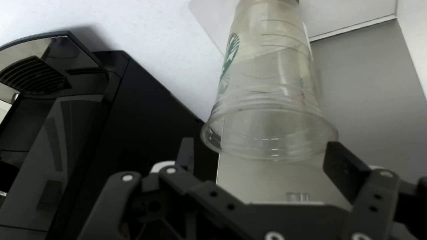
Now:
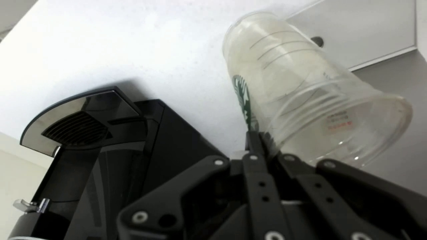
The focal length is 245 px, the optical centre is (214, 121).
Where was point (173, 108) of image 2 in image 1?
[140, 62]
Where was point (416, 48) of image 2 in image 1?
[396, 17]
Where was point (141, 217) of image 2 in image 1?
on the gripper
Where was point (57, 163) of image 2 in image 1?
[14, 111]
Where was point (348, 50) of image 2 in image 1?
[325, 13]
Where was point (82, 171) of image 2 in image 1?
[41, 121]
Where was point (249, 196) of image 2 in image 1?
on the gripper
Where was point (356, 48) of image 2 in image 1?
[333, 11]
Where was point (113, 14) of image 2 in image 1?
out of view
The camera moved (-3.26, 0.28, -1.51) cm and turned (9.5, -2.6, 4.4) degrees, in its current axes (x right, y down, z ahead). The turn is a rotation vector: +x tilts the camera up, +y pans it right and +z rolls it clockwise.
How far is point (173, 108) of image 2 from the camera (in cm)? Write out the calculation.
Same point in image 1: (140, 62)
Lens distortion: small
With the camera's turn undone = (140, 62) rotated by (-9.5, 2.6, -4.4) degrees = (151, 109)
Parallax in x = 151 - 173 = -22 px
Pixels from centre = 151 - 214 = -63 px
Depth = (focal length · move right - pixels from centre · move ahead) / parallax = (245 · (-3.26) - (-63) · (-1.51)) / (-22) = (-798.7 - 95.13) / (-22) = -893.83 / (-22) = 40.6 cm
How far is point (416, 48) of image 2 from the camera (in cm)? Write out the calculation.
Same point in image 1: (396, 17)
Lens distortion: small
With the camera's turn undone = (396, 17) rotated by (-9.5, 2.6, -4.4) degrees = (395, 46)
Parallax in x = 395 - 416 = -21 px
Pixels from centre = 395 - 214 = 181 px
Depth = (focal length · move right - pixels from centre · move ahead) / parallax = (245 · (-3.26) - 181 · (-1.51)) / (-21) = (-798.7 - (-273.31)) / (-21) = -525.39 / (-21) = 25.0 cm
